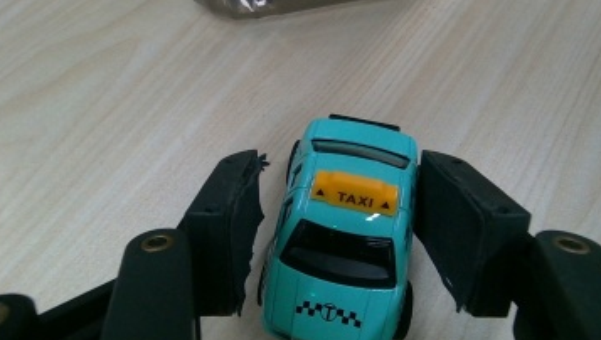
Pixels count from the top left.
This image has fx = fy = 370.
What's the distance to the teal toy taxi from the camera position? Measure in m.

Roughly 0.087 meters.

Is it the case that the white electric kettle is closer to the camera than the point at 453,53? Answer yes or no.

This image doesn't seem to have a white electric kettle in it.

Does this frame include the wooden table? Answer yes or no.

yes

